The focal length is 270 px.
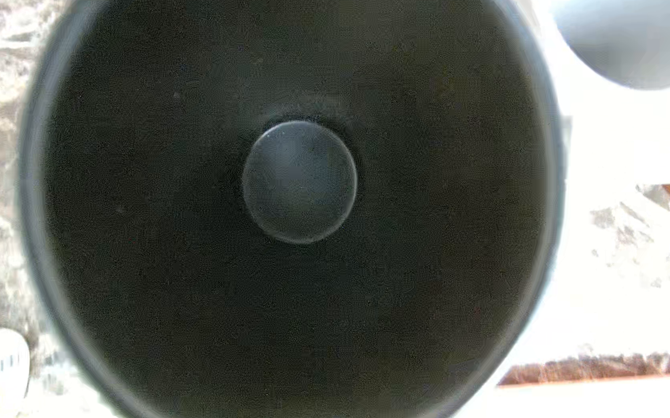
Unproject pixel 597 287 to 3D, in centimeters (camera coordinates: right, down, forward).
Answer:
(20.9, 5.8, 22.5)

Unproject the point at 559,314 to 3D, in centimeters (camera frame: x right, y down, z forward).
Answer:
(17.4, 7.6, 21.9)

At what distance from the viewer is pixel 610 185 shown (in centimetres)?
22.5

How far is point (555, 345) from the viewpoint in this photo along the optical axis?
0.710 feet

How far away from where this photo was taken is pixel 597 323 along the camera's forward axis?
0.223 metres

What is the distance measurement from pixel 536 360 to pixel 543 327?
2.3cm

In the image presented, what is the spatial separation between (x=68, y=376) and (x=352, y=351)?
0.215 metres

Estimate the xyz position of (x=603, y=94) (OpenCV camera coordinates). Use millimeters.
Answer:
(92, -37, 95)

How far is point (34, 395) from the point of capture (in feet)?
0.537

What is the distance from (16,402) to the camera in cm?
15.5

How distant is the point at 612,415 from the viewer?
0.216 m

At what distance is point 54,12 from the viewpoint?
0.181 metres

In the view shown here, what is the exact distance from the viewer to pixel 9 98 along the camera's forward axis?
17.3 cm

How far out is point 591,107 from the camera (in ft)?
0.333

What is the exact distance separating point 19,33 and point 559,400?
46.2 centimetres
